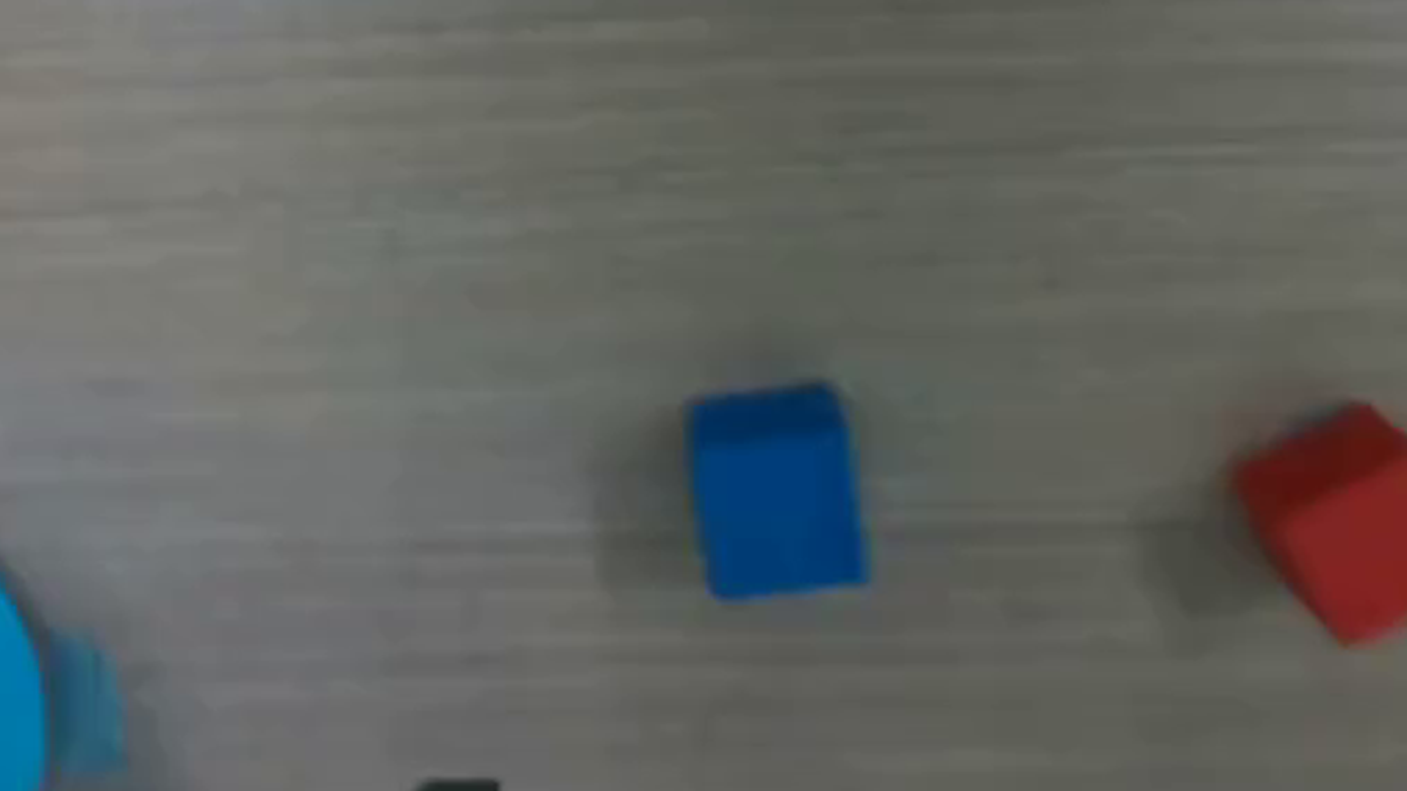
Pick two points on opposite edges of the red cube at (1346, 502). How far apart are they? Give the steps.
Real span ≈ 3.3 cm
Edge pixels: (1310, 429), (1405, 620)
Span in the image = √((1405 − 1310)² + (620 − 429)²) = 213 px
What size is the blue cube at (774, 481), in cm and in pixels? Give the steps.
Real span ≈ 3.4 cm
Edge pixels: (761, 392), (791, 592)
Span in the image = √((791 − 761)² + (592 − 392)²) = 202 px
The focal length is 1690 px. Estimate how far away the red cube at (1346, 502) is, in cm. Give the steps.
Distance from the camera = focal length × real span / span in the image = 1690 × 3.3 / 213 = 26.2 cm
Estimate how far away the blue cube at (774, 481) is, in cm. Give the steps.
Distance from the camera = focal length × real span / span in the image = 1690 × 3.4 / 202 = 28.4 cm
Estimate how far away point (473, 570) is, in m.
0.293
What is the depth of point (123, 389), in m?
0.288
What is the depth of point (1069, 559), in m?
0.292
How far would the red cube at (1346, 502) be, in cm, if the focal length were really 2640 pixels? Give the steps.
Distance from the camera = focal length × real span / span in the image = 2640 × 3.3 / 213 = 40.9 cm
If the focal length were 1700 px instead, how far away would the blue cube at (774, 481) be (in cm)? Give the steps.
Distance from the camera = focal length × real span / span in the image = 1700 × 3.4 / 202 = 28.6 cm
